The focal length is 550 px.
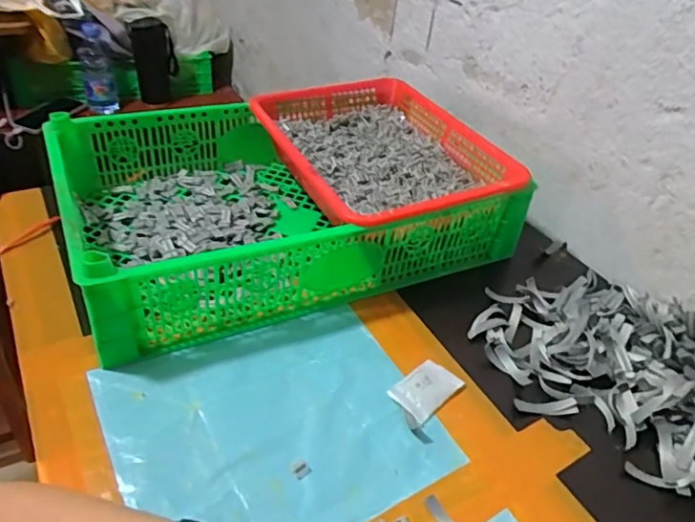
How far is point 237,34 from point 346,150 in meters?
0.880

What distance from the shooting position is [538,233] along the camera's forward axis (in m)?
0.730

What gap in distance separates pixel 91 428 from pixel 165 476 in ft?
0.242

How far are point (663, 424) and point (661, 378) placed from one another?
1.81 inches

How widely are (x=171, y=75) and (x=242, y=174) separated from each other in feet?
2.727

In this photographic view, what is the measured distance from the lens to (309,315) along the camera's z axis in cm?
54.8

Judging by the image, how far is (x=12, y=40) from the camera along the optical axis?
1186mm

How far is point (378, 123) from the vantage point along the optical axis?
0.742 m

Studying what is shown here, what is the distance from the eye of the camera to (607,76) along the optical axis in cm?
59.1

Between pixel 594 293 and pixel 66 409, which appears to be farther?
pixel 594 293

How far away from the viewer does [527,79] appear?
68.6 cm

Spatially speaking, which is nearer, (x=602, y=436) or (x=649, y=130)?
(x=602, y=436)

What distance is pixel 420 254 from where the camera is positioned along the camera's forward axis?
0.593 metres

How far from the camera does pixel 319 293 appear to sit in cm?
55.2

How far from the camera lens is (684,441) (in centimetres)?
45.6

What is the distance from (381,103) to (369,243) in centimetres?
30.0

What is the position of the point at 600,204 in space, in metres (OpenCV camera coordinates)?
(0.295, -0.066, 0.639)

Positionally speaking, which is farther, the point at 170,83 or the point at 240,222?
the point at 170,83

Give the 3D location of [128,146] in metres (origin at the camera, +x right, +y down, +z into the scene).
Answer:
(-0.256, -0.134, 0.642)

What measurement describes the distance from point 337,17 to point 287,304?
2.207ft

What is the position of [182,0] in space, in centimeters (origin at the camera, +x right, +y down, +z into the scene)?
(-40.3, -63.7, 134.3)

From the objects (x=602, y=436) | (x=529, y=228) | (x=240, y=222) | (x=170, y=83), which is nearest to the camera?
(x=602, y=436)

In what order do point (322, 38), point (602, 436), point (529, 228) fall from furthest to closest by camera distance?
point (322, 38), point (529, 228), point (602, 436)
